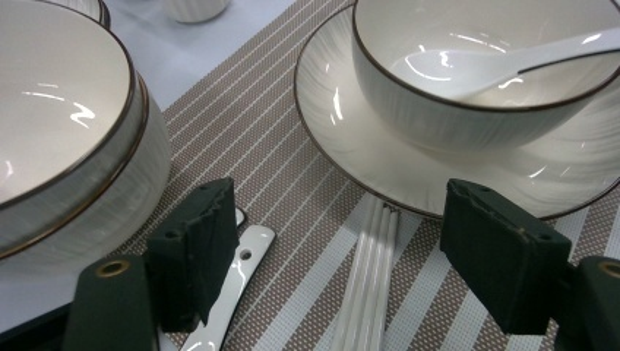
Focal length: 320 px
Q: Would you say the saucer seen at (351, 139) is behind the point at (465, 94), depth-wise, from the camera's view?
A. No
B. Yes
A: B
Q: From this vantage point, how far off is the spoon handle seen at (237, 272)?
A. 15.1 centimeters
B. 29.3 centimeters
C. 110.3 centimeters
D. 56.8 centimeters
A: A
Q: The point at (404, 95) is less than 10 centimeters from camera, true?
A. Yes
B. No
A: B
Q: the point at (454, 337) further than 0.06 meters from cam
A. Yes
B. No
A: A
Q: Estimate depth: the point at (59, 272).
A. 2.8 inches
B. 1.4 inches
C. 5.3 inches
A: C
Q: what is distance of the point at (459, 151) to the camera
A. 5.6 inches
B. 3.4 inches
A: A
